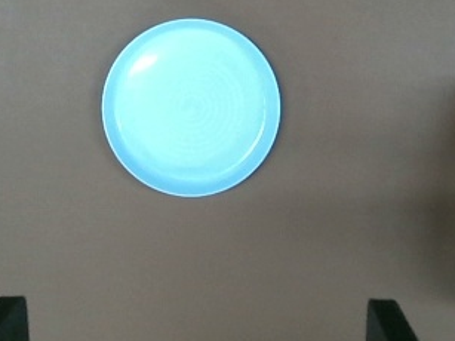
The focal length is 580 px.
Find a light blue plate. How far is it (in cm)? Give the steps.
Position in the image: (190, 92)
Endpoints: (103, 108), (279, 108)
Span in the image = 279 - 103 = 176 px
Real span ≈ 18.5 cm
Depth = focal length × real span / span in the image = 580 × 18.5 / 176 = 61.0 cm
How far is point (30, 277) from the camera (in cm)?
62.2
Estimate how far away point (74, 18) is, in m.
0.61
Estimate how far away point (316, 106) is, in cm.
62.5
